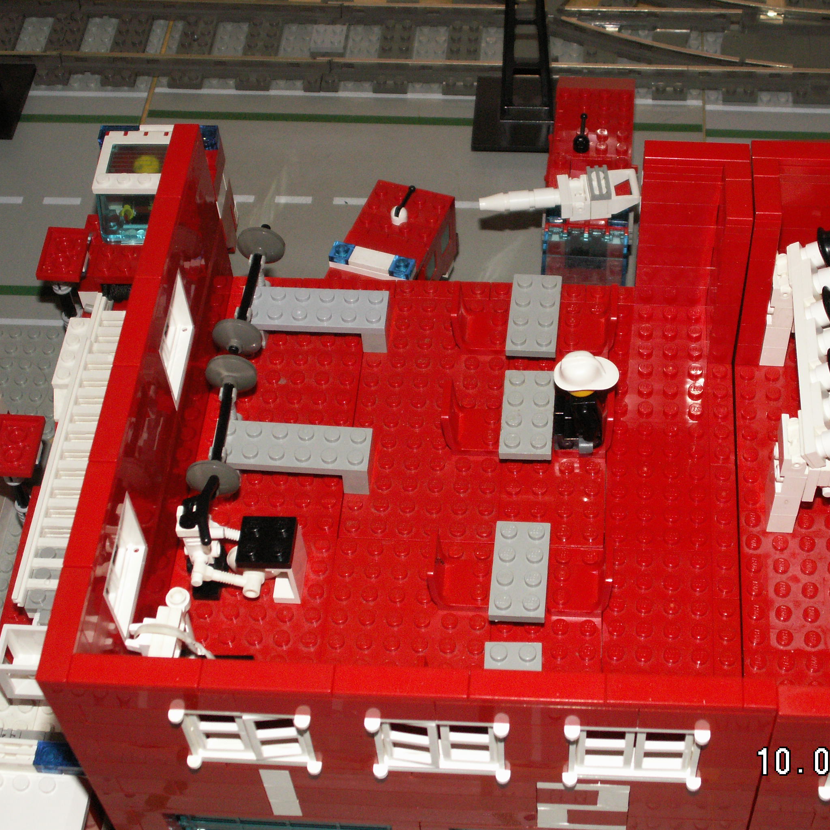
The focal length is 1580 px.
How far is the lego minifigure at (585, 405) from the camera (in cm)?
47.8
